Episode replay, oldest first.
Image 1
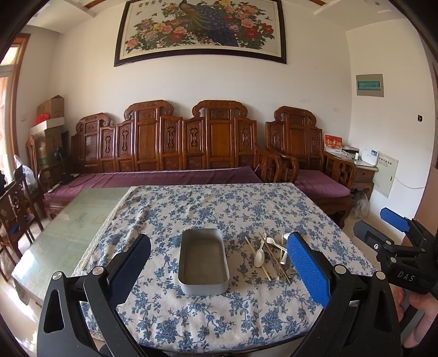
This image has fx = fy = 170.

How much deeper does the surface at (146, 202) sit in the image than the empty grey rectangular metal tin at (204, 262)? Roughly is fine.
The surface at (146, 202) is 30 cm farther back.

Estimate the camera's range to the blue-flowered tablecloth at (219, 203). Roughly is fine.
Approximately 77 cm.

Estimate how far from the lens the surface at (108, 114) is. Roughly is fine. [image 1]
Estimated at 139 cm.

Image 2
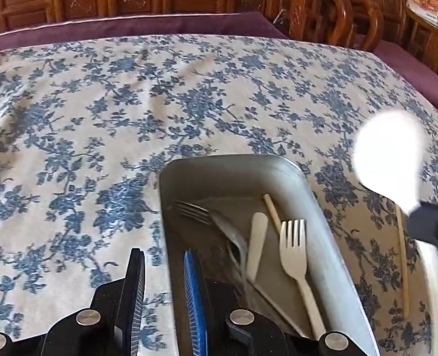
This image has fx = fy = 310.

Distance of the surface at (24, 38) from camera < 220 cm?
Yep

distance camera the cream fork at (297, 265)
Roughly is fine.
Close to 24 cm.

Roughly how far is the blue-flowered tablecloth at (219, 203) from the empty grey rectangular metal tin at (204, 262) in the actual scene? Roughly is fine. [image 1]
Roughly 35 cm in a straight line.

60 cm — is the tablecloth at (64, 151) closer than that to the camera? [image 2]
Yep

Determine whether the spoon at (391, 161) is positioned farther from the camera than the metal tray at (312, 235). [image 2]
Nope

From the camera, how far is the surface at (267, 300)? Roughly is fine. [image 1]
Estimated at 33 cm.

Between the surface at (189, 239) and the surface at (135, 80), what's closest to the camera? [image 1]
The surface at (189, 239) is nearer.

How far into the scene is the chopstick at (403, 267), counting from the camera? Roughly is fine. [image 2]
26 cm from the camera.

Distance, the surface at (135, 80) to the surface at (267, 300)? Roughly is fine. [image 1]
approx 192 cm

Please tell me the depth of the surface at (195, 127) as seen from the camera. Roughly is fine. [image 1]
The camera is 150 cm from the surface at (195, 127).

